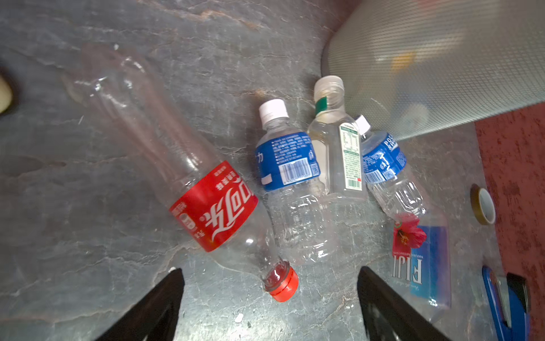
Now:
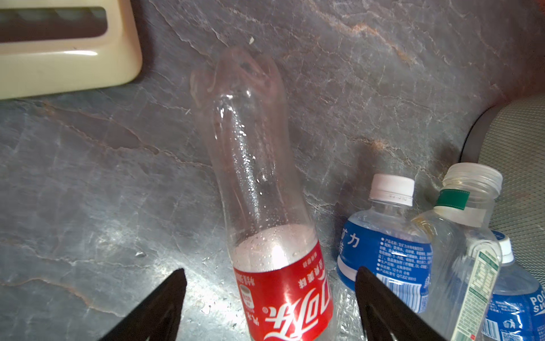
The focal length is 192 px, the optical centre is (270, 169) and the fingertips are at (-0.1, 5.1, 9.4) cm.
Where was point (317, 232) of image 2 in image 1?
[240, 170]
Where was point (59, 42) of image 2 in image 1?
out of view
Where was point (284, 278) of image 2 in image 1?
[203, 188]
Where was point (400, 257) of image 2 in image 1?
[286, 147]
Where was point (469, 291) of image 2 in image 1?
[344, 153]
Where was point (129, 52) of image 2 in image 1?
out of view
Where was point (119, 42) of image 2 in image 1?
out of view
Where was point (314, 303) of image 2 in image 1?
[235, 197]
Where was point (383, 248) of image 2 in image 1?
[275, 148]
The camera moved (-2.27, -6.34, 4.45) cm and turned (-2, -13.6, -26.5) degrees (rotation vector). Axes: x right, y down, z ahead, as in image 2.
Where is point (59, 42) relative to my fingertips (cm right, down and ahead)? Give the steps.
Match in image 1: out of view, so can't triangulate
Depth by eye ~ 10.9 cm
Right of the camera ~ -12.1 cm
Down from the camera ~ -6.8 cm
Offset = (right, down, depth) - fingertips = (-12.1, -6.8, 10.9) - (-0.1, 5.1, 9.4) = (-12.0, -11.9, 1.5) cm
Would the fingertips close on that exact spot? no
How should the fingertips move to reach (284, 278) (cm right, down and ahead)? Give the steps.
Match in image 1: (203, 188)
Lens distortion: small
Without the rotation = (203, 188) rotated by (2, 13.6, 26.5) degrees = (250, 161)
Shift in y = 161 - 278 = -117 px
Pixels from centre = 161 - 169 = -8 px
Depth = (focal length * move down - pixels from centre * move ahead) / shift = (192 * (-6.34) - (-8) * 4.45) / (-117) = (-1217.28 - (-35.6)) / (-117) = -1181.68 / (-117) = 10.1 cm
Right of the camera ~ 0.7 cm
Down from the camera ~ 5.4 cm
Offset = (right, down, depth) - fingertips = (0.7, 5.4, 10.1) - (-0.1, 5.1, 9.4) = (0.8, 0.3, 0.7) cm
Would the fingertips close on that exact spot? yes
